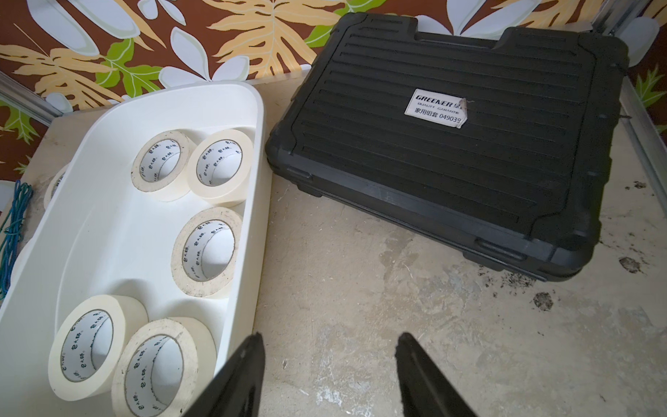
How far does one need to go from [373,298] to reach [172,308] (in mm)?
289

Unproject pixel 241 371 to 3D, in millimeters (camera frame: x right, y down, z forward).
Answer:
(-28, 47, 74)

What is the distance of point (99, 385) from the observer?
29.3 centimetres

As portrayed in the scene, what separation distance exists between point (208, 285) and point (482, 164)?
0.35m

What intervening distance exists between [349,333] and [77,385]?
34.8cm

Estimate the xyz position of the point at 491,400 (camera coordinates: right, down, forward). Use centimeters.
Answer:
(15.9, 18.1, 25.2)

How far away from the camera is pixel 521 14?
416mm

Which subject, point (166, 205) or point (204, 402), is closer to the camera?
point (204, 402)

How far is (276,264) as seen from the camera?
1.136 ft

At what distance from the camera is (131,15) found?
421mm

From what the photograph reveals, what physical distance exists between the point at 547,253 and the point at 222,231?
0.40 meters

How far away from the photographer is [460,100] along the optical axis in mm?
294

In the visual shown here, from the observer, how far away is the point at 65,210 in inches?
14.09

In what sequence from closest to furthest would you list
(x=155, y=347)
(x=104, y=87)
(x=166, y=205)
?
(x=155, y=347) → (x=166, y=205) → (x=104, y=87)

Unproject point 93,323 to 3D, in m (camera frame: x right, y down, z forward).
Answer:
(-0.355, 0.158, 0.350)

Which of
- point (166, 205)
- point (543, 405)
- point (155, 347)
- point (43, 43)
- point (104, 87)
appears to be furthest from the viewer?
point (104, 87)

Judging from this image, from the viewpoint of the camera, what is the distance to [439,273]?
30.3cm

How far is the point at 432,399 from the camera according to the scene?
0.07 meters

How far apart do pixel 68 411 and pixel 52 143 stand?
561 mm

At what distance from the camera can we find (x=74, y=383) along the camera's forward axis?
299mm

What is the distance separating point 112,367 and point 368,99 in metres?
0.45

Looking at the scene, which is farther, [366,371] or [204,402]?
[366,371]

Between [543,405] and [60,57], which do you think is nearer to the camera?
[543,405]
